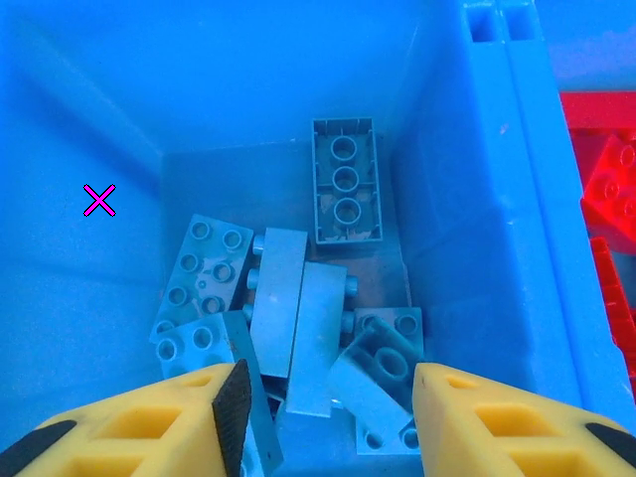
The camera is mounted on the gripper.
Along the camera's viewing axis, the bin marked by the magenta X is 16.0 centimetres out.
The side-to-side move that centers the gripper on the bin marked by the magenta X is 9.4 centimetres left.
